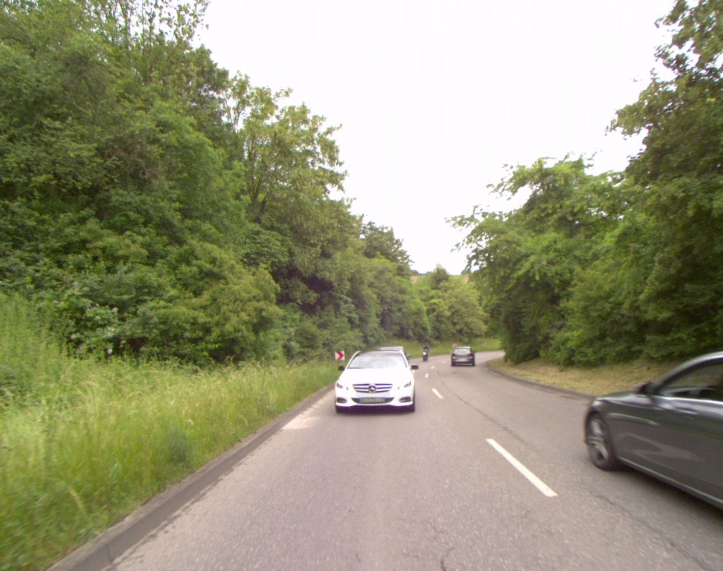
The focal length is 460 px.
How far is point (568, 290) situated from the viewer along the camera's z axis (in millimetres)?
20843

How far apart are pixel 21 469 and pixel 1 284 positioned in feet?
29.8

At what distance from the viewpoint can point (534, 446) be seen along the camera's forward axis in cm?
705

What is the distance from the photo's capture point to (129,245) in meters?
12.7

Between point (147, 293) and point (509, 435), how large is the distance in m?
9.67

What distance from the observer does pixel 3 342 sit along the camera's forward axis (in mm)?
8165

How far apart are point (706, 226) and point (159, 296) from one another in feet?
42.8

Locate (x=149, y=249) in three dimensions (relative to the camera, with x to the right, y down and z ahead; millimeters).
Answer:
(-6032, -937, 13729)

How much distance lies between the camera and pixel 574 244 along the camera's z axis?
21519mm

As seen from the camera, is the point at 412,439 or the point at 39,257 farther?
the point at 39,257

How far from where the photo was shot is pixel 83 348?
10.4 meters

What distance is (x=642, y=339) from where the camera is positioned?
14.4m

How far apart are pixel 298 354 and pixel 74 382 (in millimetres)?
14545

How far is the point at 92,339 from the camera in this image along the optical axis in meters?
10.7

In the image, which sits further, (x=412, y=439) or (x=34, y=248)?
(x=34, y=248)

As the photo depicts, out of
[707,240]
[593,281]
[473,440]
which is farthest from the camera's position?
[593,281]

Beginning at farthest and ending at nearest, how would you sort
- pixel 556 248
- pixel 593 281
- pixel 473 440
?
pixel 556 248 → pixel 593 281 → pixel 473 440

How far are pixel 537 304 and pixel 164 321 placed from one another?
1680cm

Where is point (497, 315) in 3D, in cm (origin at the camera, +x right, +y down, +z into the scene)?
(952, 216, 3215)

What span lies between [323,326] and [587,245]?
47.1 ft

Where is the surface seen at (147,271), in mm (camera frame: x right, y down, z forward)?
(-6024, -317, 13466)

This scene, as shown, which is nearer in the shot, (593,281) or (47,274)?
(47,274)

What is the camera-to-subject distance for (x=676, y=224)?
10.2m
